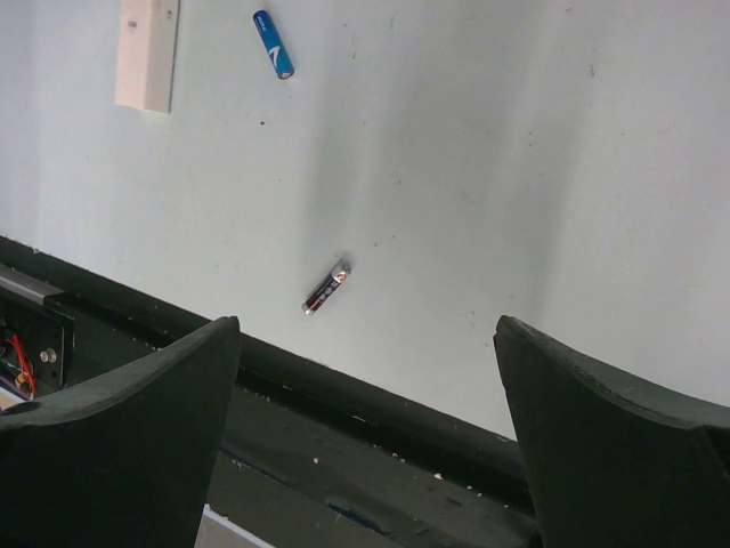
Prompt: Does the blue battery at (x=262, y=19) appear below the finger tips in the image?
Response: No.

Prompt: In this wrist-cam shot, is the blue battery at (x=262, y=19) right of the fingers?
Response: No.

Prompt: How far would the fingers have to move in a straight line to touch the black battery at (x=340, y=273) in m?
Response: Around 0.143 metres.

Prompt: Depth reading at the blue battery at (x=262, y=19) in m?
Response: Around 0.280 metres.

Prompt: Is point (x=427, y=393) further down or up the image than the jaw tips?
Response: Down.

